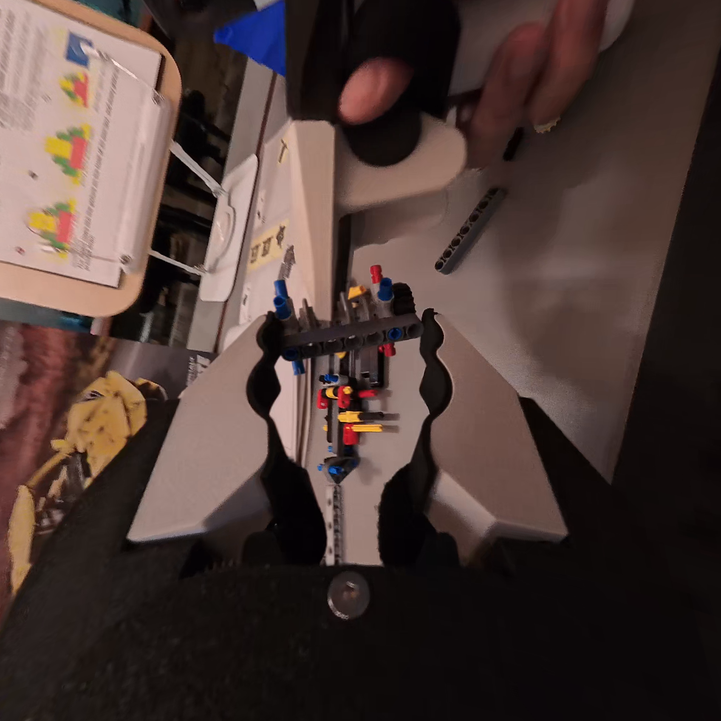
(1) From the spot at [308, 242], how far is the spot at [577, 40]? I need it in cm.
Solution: Approximately 11.6 centimeters.
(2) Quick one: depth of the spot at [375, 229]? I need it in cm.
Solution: I'd say 15.9 centimeters.
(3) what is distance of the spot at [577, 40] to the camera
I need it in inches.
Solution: Approximately 4.7 inches.
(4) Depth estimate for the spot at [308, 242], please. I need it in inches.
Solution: Its depth is about 4.7 inches.
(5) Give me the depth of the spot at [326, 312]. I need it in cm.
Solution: I'd say 12.7 centimeters.
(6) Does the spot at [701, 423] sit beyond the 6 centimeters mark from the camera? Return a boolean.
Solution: true
